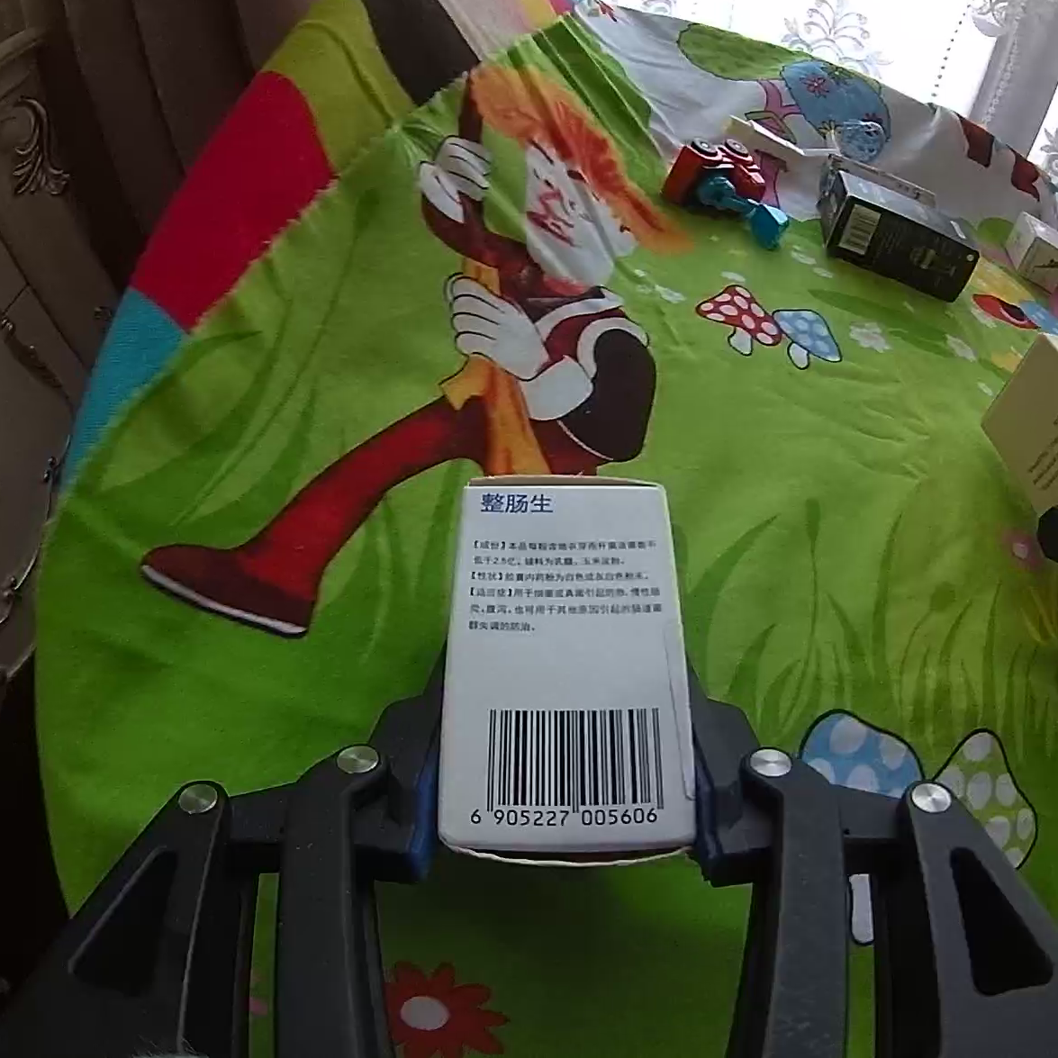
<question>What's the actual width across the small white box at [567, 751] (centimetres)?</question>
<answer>The small white box at [567, 751] has a width of 3.9 cm.</answer>
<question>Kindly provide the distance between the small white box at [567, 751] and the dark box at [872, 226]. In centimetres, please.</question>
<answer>A string stretched from the small white box at [567, 751] to the dark box at [872, 226] would measure 27.8 cm.</answer>
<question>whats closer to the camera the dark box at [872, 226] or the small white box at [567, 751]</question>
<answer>Of the dark box at [872, 226] and the small white box at [567, 751], nearest the camera position is the small white box.</answer>
